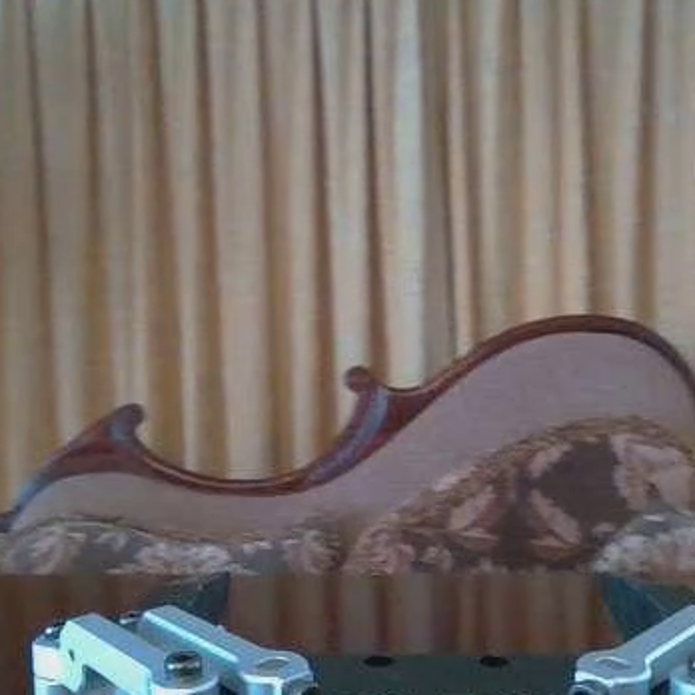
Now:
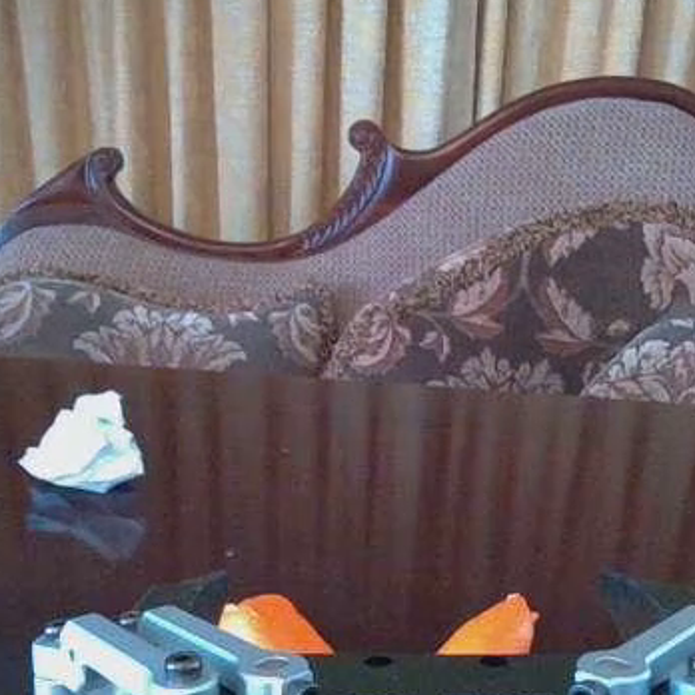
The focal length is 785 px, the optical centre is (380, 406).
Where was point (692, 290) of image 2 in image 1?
[662, 490]
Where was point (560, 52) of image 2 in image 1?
[521, 299]
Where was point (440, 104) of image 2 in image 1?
[422, 349]
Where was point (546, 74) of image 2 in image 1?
[512, 317]
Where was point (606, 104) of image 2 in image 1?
[567, 338]
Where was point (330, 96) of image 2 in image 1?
[325, 350]
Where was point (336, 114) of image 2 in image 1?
[331, 364]
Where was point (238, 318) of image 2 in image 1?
[253, 548]
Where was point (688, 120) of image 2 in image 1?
[638, 347]
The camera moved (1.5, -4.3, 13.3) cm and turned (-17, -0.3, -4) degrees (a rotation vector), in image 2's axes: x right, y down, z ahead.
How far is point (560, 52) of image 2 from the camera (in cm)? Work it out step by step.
Same point in image 1: (521, 299)
Lens distortion: small
With the camera's turn undone = (521, 299) rotated by (17, 0.3, 4) degrees = (554, 56)
Shift in x = 554 − 560 = -6 px, too small to triangulate
Depth ≈ 204.6 cm
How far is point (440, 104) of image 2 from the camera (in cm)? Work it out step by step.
Same point in image 1: (422, 349)
Lens distortion: small
With the camera's turn undone = (422, 349) rotated by (17, 0.3, 4) degrees = (442, 106)
Shift in x = 442 − 440 = 2 px, too small to triangulate
Depth ≈ 200.6 cm
